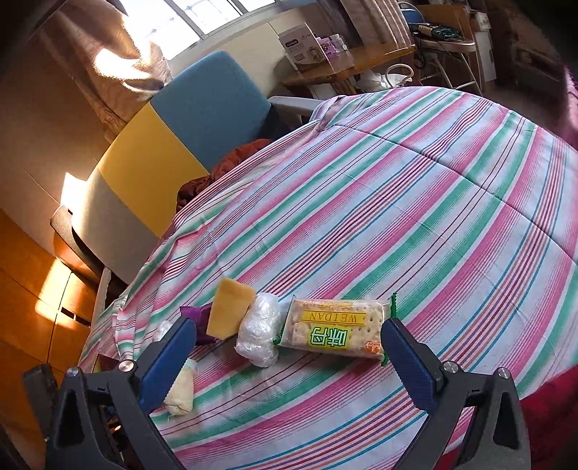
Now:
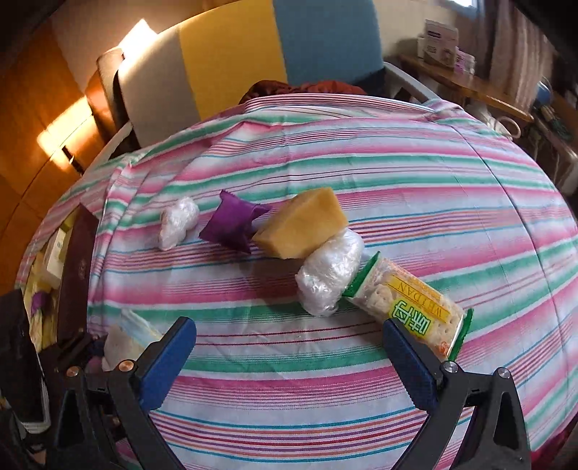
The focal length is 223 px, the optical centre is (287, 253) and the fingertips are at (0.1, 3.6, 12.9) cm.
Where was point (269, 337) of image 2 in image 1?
[247, 394]
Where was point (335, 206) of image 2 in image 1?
[235, 287]
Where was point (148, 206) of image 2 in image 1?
[146, 338]
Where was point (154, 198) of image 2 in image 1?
[147, 330]
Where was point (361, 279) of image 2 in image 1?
[283, 326]
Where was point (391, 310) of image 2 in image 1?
[309, 339]
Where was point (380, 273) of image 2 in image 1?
[295, 314]
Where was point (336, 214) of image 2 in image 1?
[240, 292]
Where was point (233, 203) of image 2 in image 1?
[188, 313]
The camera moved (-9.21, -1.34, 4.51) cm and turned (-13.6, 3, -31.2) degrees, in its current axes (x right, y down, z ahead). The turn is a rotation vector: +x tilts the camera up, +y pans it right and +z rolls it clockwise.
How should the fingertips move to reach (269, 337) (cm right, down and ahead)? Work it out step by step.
Match in image 1: (247, 394)
Lens distortion: too large to triangulate
Estimated depth ≈ 16.4 cm
Right of the camera ≈ -1.4 cm
Down from the camera ≈ 6.5 cm
Offset = (right, down, depth) - fingertips = (-1.4, 6.5, 16.4) - (0.1, 3.6, 12.9) = (-1.5, 2.9, 3.5) cm
If I closed now, would that point be between the fingertips? no
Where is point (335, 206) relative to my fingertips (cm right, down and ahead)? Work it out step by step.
Match in image 1: (235, 287)
Lens distortion: small
Without the rotation = (235, 287) rotated by (13.6, -3, 31.2) degrees = (227, 201)
Shift in x = 227 - 335 = -108 px
Pixels from centre = 227 - 287 = -60 px
Depth = (focal length · move right - pixels from centre · move ahead) / shift = (223 · (-9.21) - (-60) · 4.51) / (-108) = (-2053.83 - (-270.6)) / (-108) = -1783.23 / (-108) = 16.5 cm
Right of the camera = (x - centre x) · depth / focal length = (335 - 287) · 16.5 / 223 = 3.6 cm
Down from the camera = (y - centre y) · depth / focal length = (206 - 253) · 16.5 / 223 = -3.5 cm
Offset = (right, down, depth) - fingertips = (3.6, -3.5, 16.5) - (0.1, 3.6, 12.9) = (3.5, -7.1, 3.6) cm
If I closed now, would that point be between the fingertips? no
